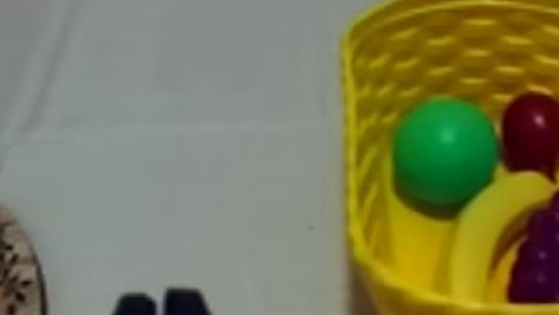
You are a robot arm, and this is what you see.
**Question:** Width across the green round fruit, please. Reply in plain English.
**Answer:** The width of the green round fruit is 6.9 cm.

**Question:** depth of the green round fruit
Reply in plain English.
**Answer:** The camera is separated from the green round fruit by 40.0 cm.

